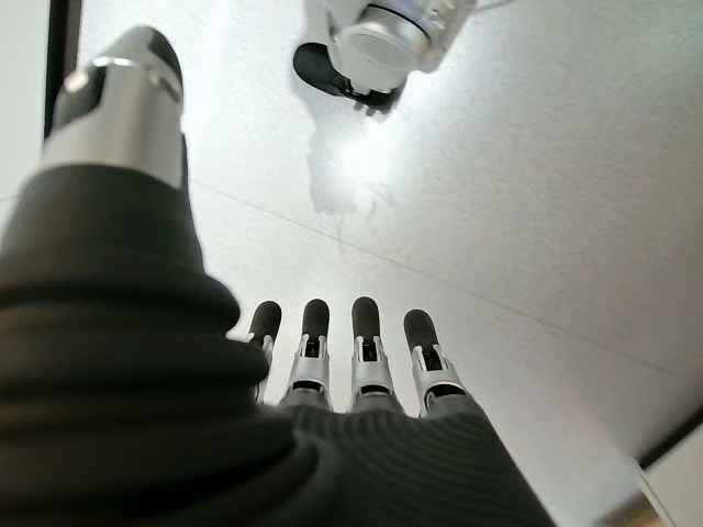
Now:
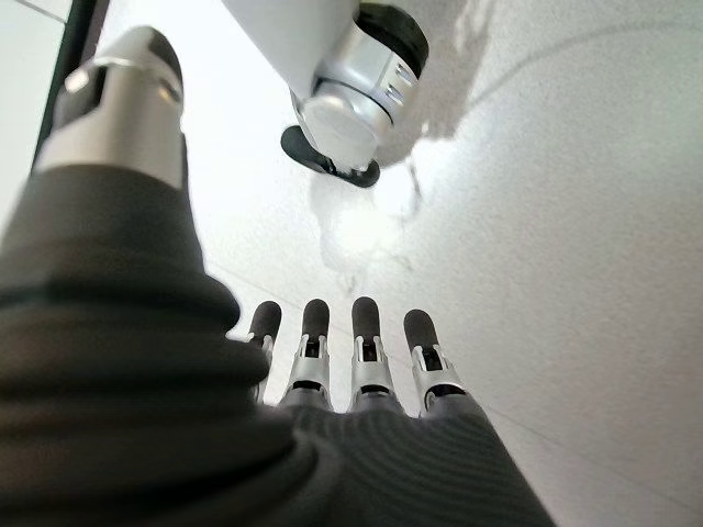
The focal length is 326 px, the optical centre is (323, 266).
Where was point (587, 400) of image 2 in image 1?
[590, 290]
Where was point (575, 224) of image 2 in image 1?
[592, 125]
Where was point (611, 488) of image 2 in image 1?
[607, 363]
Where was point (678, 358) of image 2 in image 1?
[677, 247]
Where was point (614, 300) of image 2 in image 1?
[623, 197]
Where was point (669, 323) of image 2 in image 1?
[672, 215]
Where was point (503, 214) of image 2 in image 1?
[523, 121]
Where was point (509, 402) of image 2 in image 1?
[520, 298]
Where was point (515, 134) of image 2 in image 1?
[538, 33]
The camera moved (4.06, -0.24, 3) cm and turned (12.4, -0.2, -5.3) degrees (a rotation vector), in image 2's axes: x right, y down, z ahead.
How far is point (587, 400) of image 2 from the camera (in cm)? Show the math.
In image 1: (590, 290)
Lens distortion: small
Corrected for the turn = (590, 290) rotated by (-12.4, 0.2, 5.3) degrees = (598, 390)
Parallax in x = 598 - 587 = 11 px
Pixels from centre = 598 - 323 = 275 px
Depth = (focal length * move right - pixels from centre * move ahead) / parallax = (326 * 4.06 - 275 * 3) / 11 = (1323.56 - 825) / 11 = 498.56 / 11 = 45.3 cm
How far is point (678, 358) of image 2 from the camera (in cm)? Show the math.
In image 1: (677, 247)
Lens distortion: too large to triangulate
Depth by eye ~ 41.1 cm
